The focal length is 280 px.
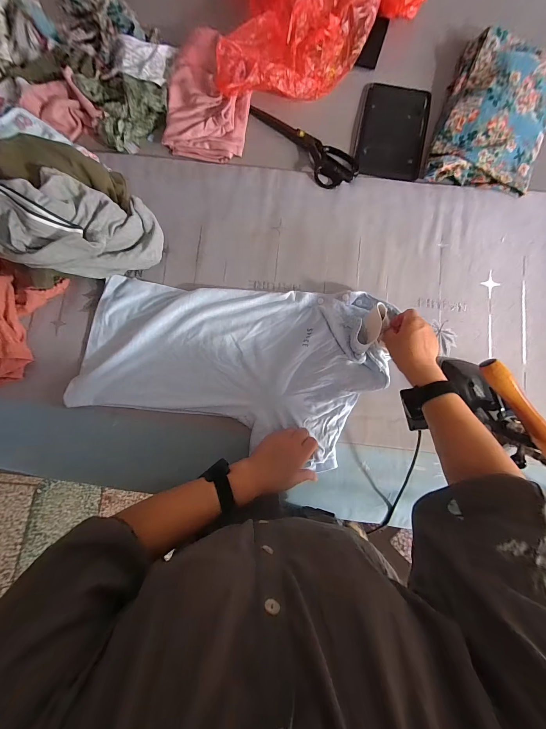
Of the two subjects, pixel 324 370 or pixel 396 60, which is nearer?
pixel 324 370

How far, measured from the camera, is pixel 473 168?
0.571 metres

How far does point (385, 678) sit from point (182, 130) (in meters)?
0.869

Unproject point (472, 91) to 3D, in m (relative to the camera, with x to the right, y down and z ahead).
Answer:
(0.420, -0.573, 0.581)

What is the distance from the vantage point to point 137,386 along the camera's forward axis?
555mm

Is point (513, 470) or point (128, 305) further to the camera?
point (128, 305)

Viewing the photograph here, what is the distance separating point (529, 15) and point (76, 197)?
108.1 cm

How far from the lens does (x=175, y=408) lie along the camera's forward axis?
558mm

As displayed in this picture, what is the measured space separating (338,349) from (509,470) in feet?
0.982

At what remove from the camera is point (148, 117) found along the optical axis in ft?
2.014

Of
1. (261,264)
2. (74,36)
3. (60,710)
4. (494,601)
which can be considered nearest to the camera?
(60,710)

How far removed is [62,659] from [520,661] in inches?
12.92

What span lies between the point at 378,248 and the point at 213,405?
46.4 cm

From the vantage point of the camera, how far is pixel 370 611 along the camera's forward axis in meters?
0.213

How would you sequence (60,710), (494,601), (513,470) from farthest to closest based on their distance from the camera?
(513,470) → (494,601) → (60,710)

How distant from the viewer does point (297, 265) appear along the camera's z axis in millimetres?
572

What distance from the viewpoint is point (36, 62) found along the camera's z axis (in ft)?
2.057

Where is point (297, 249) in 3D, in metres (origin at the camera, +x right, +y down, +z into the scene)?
(0.051, -0.238, 0.575)

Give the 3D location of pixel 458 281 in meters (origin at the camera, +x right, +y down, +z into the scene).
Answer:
(0.383, -0.171, 0.569)

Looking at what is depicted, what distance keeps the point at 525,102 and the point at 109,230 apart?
34.65 inches

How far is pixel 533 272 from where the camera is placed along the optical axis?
568 mm

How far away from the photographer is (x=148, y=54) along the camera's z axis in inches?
24.03
